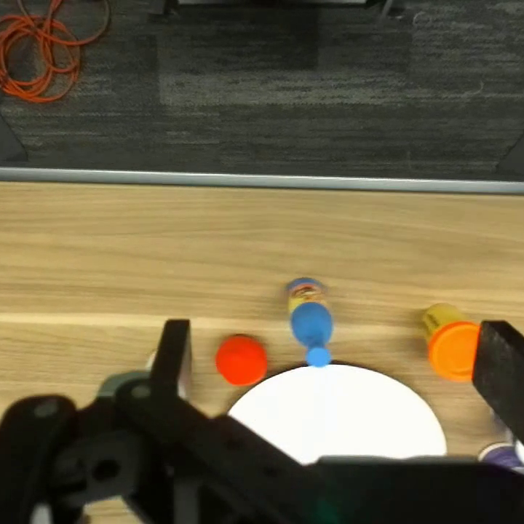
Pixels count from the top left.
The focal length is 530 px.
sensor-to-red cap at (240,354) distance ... 44.9 cm
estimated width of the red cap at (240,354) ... 4.4 cm
